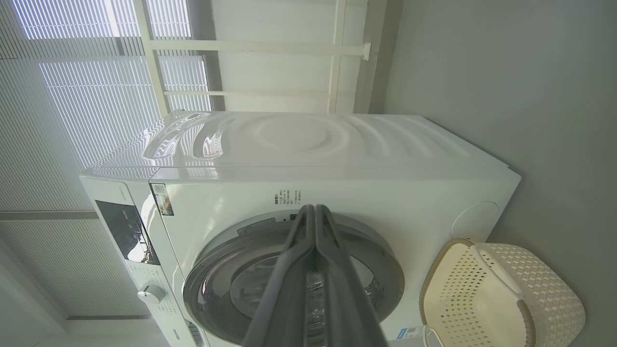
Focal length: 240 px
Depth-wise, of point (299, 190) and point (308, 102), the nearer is point (299, 190).
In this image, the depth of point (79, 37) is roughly 1.11 metres.
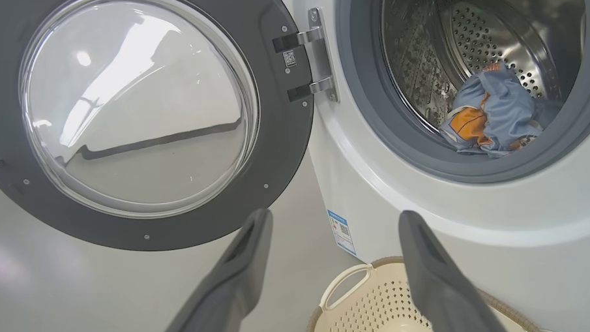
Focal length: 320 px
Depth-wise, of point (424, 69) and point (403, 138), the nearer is point (403, 138).
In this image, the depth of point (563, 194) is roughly 0.29 metres.
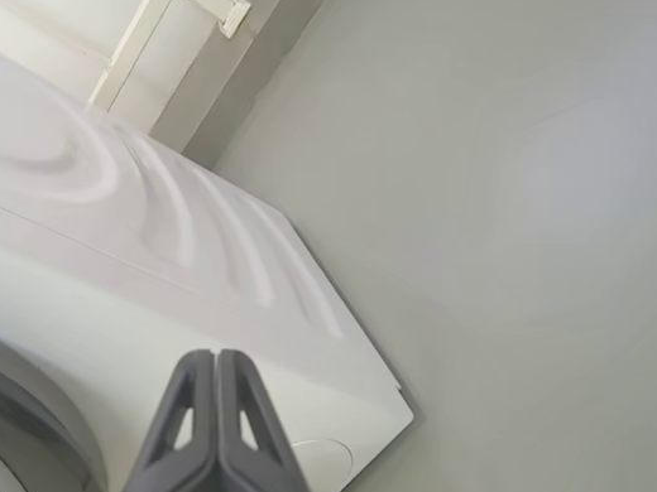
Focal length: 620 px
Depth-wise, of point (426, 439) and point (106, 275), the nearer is point (106, 275).
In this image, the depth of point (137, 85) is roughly 1.32 metres.
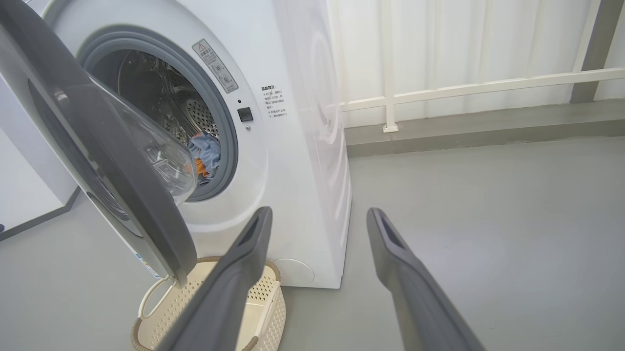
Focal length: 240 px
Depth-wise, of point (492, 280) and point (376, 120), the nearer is point (492, 280).
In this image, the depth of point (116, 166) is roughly 0.21 metres.
